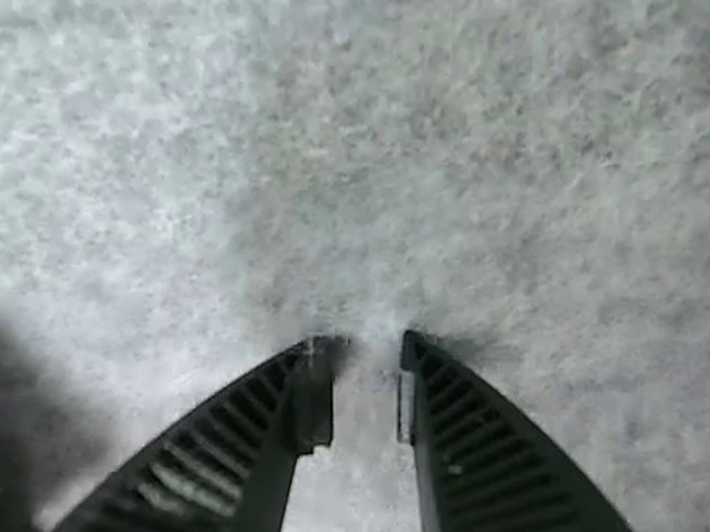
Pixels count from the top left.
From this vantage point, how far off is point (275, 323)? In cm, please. Roughly 11.8 cm
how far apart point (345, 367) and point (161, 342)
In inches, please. Roughly 1.2 in
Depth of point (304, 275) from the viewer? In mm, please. Roughly 114 mm
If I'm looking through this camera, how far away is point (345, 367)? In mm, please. Roughly 122 mm
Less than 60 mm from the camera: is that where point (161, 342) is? No
